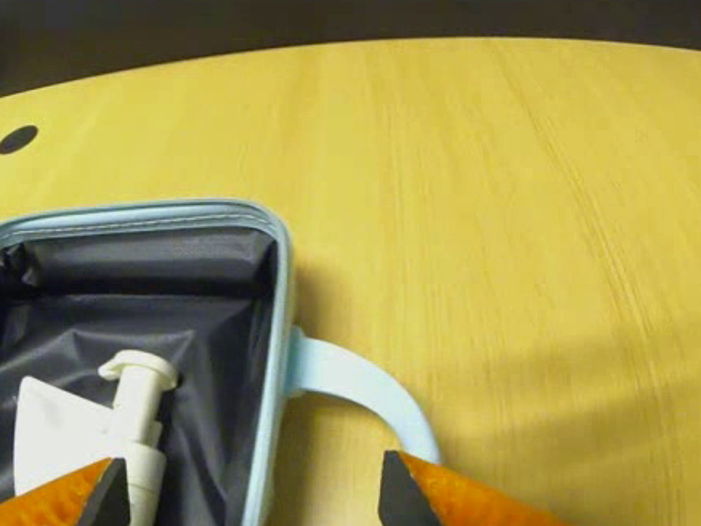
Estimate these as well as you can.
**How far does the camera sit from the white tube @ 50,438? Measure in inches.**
9.3 in

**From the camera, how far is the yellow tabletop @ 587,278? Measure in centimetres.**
32.1 cm

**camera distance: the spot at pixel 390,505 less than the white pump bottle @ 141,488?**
Yes

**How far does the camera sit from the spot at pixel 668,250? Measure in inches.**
13.0 in

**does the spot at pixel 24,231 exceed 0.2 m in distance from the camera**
Yes

